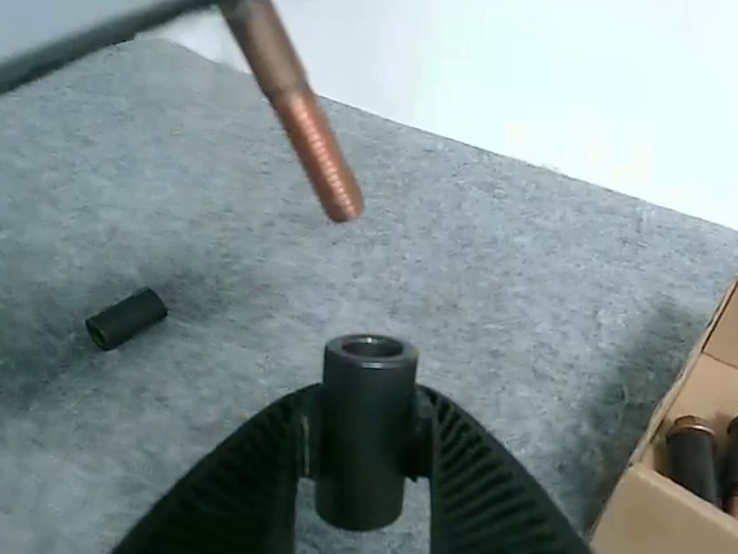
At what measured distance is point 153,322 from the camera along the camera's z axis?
30.0 centimetres

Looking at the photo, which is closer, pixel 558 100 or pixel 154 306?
pixel 154 306

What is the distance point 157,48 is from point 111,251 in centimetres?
39.5

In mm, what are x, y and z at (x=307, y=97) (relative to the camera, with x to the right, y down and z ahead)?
(-11, -34, 111)

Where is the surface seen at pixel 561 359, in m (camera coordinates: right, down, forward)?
(0.099, 0.042, 0.295)

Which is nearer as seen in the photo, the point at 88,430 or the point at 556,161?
the point at 88,430

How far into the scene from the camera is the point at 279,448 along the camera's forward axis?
0.338ft

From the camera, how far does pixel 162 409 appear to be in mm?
259

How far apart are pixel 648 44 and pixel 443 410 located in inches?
14.71

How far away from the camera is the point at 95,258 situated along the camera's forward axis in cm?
34.7

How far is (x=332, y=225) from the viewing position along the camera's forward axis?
0.386m

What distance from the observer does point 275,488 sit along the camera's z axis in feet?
0.305

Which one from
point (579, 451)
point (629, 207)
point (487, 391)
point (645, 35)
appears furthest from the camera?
point (629, 207)

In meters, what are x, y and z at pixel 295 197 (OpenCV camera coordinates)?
(-0.051, -0.056, 0.415)

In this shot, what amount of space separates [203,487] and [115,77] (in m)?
0.585

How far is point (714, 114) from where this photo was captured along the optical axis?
0.386 m

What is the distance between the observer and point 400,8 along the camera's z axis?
488 mm

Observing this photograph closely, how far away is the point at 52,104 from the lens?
1.721 ft

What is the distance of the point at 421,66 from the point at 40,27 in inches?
18.46

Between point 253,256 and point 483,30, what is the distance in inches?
10.23

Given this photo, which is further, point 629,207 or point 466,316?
point 629,207

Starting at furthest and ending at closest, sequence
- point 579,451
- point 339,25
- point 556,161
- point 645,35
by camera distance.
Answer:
point 339,25
point 556,161
point 645,35
point 579,451

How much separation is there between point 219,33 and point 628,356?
526mm
